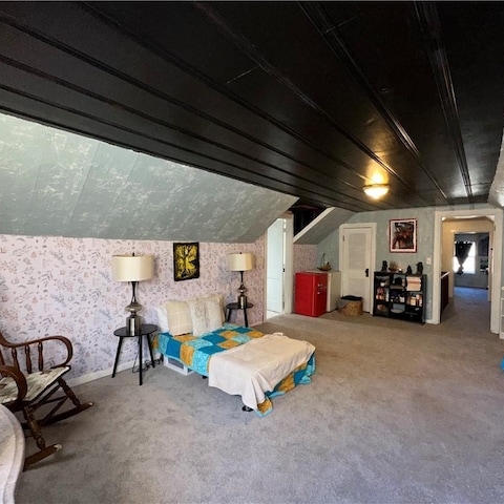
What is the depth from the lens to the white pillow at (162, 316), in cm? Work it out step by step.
Opposite edges: (160, 304), (164, 332)
Real size across the view ≈ 33.8 cm
Apparent size = sqrt((164 - 160)^2 + (332 - 304)^2) = 28 px
Focal length ≈ 280 px
Distance from the camera = focal length * real size / apparent size = 280 * 33.8 / 28 = 338.0 cm
